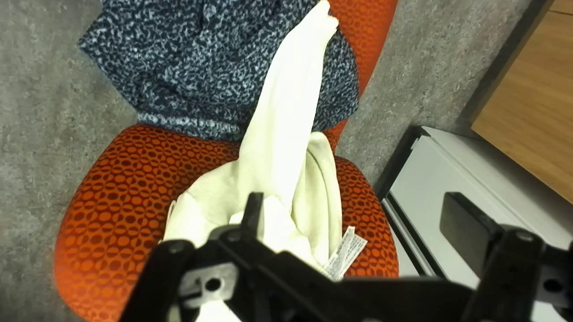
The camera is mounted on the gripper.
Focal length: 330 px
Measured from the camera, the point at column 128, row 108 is 124.0 centimetres away.
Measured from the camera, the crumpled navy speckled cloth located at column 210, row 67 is 54.8 centimetres away.
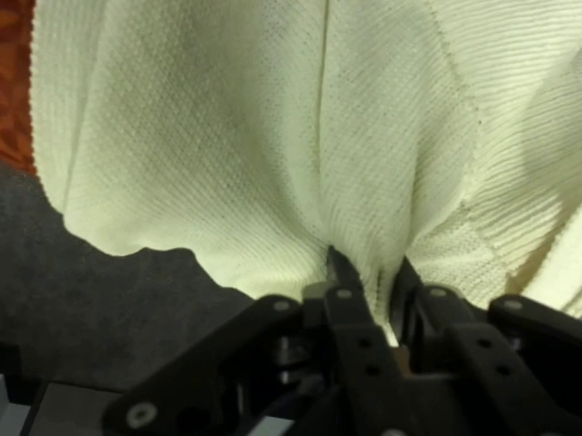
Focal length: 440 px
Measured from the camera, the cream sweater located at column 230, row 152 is 15.5 centimetres away.
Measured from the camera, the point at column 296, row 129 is 15.9 centimetres away.
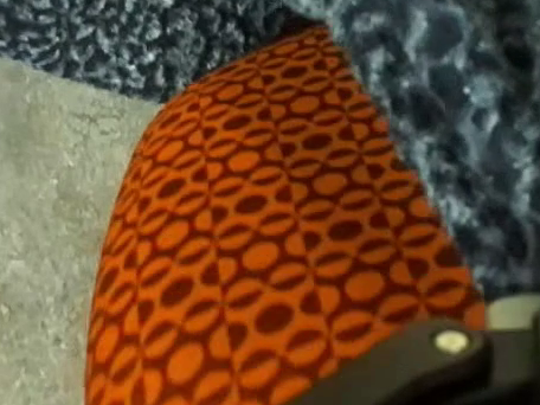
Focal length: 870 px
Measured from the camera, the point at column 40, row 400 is 133.6 centimetres away.
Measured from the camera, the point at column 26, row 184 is 120.2 centimetres away.
